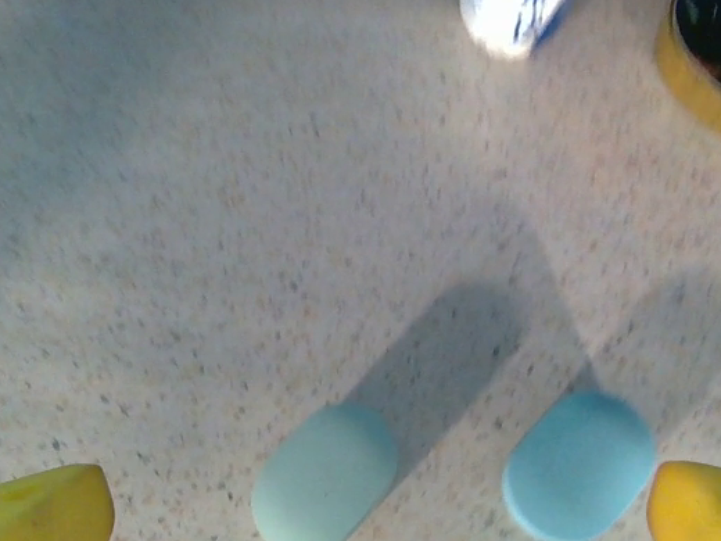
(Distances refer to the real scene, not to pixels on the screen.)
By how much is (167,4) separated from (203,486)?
1.014 feet

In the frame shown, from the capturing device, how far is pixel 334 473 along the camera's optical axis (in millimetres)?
198

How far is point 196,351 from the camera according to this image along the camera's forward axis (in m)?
0.248

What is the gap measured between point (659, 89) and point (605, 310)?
0.143 m

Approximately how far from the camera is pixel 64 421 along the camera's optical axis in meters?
0.237

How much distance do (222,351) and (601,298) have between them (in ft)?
0.570

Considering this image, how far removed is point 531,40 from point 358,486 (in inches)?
10.10

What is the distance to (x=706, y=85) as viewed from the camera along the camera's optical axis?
0.274 meters

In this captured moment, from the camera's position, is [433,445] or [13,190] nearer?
[433,445]

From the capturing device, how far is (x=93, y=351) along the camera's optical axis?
0.252 metres

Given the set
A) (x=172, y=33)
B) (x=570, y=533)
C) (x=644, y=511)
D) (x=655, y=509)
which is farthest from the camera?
(x=172, y=33)

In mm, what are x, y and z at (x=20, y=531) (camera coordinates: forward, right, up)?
(71, -45, -35)

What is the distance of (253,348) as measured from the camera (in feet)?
0.808

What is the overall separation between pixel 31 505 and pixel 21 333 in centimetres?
21.9

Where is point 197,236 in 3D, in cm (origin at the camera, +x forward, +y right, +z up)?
(27.8, -8.3, 1.7)

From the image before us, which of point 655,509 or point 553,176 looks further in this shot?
point 553,176

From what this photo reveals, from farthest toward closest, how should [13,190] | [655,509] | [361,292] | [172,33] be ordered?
1. [172,33]
2. [13,190]
3. [361,292]
4. [655,509]

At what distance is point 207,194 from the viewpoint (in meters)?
0.290

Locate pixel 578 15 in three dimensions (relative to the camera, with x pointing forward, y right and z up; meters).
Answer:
(0.331, 0.133, 0.155)

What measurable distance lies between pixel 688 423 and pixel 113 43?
15.11 inches

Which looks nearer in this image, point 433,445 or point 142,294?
point 433,445

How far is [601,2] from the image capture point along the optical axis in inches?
13.21

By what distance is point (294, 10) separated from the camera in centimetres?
35.4
